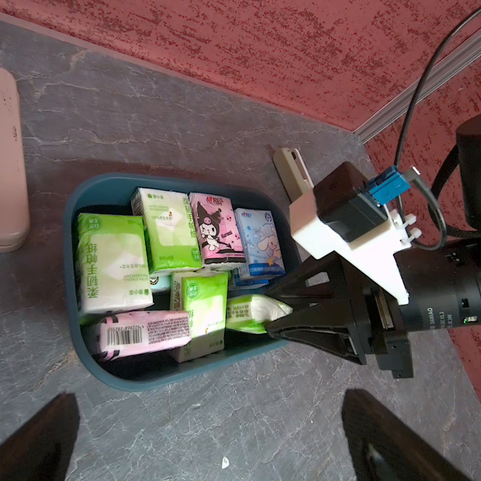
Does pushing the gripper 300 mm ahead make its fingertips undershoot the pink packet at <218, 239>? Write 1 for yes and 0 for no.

0

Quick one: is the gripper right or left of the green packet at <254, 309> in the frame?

left

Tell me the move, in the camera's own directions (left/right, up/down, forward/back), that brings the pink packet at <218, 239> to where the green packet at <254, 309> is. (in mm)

right 32, then down 60, then back 27

